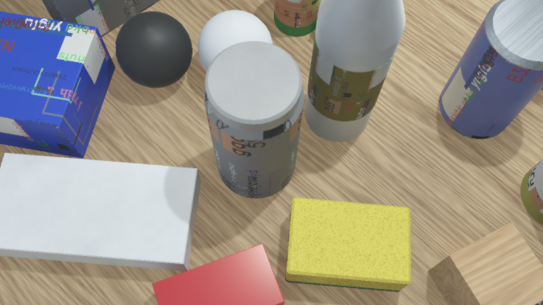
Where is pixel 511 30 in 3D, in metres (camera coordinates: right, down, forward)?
(0.172, -0.088, 0.388)

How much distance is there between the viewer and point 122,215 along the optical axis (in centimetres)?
42.5

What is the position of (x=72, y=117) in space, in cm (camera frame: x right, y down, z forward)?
(-16.1, -2.8, 43.8)

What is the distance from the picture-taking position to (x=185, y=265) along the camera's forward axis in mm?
421

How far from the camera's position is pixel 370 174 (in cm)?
47.3

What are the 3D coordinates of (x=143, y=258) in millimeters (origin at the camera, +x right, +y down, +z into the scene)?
(-97, 81, 411)

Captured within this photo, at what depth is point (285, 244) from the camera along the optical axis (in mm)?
446

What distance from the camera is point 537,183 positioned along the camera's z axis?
0.437 meters

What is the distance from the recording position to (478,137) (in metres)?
0.479

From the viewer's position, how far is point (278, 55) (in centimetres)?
35.5

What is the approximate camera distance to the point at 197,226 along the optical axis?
0.451 meters

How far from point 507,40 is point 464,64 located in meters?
0.052

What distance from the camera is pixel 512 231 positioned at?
15.54 inches
